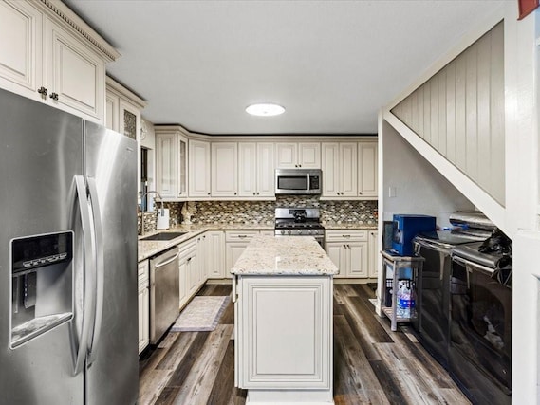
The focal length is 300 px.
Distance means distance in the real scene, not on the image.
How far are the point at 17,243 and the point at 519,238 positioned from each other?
78.4 inches

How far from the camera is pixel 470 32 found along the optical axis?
1776mm

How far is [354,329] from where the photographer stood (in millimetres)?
2951

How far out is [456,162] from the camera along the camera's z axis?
198cm

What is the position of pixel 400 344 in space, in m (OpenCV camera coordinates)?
(1.17, 1.27, 2.64)

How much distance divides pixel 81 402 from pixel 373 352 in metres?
2.10

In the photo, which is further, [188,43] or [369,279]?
[369,279]

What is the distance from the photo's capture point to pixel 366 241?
14.7ft

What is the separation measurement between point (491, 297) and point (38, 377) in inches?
88.2

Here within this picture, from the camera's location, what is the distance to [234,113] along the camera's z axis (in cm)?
357

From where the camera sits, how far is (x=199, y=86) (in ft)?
8.89

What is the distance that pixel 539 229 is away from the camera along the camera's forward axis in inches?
49.1

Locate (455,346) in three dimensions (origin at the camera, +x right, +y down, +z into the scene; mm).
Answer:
(1329, 1035, 2110)

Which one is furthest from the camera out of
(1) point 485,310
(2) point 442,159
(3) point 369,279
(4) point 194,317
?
(3) point 369,279

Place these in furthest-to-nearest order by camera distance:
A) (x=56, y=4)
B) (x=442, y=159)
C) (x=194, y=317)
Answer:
1. (x=194, y=317)
2. (x=442, y=159)
3. (x=56, y=4)

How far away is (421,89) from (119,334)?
2791mm

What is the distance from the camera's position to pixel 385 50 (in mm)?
2029

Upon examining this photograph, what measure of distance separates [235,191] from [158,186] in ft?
4.00

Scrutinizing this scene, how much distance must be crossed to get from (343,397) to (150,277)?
1701 mm

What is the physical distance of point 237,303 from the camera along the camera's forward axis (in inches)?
74.7

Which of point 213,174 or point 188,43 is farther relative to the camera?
point 213,174

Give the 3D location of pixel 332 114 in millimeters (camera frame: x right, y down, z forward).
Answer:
(761, -1067, 3607)

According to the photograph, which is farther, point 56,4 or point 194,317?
point 194,317
